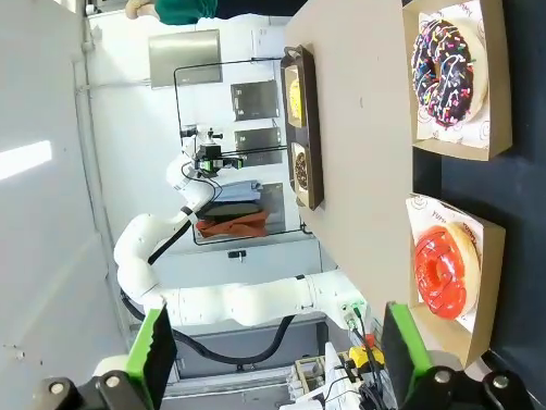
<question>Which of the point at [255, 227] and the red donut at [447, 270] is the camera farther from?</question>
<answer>the point at [255, 227]</answer>
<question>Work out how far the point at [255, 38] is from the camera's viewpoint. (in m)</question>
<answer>3.883 meters</answer>
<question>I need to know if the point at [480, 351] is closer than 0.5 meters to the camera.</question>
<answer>yes</answer>
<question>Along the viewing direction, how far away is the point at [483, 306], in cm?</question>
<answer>30.2 centimeters</answer>
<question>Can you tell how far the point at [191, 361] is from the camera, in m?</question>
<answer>4.616 meters</answer>
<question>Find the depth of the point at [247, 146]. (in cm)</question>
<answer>420.0 centimeters</answer>
